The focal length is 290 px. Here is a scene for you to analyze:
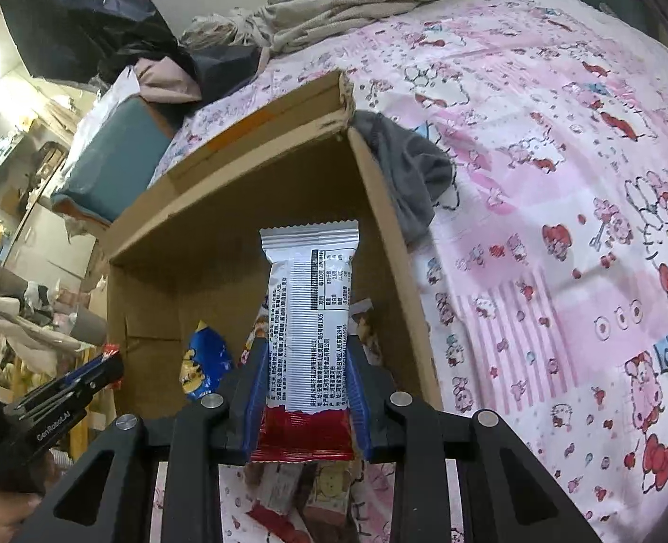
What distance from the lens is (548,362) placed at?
16.6 cm

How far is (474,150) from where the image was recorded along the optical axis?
26.6cm

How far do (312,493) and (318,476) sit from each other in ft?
0.06

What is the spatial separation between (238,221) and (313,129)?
10.4 cm

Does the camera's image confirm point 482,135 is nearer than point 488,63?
Yes

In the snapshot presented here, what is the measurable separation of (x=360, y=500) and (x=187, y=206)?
0.28 meters

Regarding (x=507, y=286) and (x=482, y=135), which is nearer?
(x=507, y=286)

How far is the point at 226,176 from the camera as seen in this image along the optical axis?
0.639ft

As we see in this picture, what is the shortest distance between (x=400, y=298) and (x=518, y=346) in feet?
0.42

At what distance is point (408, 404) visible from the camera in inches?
3.01

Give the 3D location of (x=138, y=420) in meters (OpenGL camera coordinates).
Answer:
(-0.053, -0.042, -0.060)

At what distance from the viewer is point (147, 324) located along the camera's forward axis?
0.28 metres

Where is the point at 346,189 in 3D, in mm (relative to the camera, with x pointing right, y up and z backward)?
(10, 65, -226)

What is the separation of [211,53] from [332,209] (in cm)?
84.6

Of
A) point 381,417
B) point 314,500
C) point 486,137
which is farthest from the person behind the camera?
point 486,137

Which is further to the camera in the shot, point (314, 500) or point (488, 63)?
point (488, 63)

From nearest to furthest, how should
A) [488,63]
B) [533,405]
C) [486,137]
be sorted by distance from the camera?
[533,405]
[486,137]
[488,63]

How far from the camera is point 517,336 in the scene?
188mm

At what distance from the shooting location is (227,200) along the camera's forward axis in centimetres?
20.8

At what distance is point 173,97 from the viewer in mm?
695

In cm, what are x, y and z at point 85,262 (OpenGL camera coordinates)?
(-225.0, 8.3, -194.8)

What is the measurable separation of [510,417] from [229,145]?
418 millimetres

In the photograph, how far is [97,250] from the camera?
2.02 m
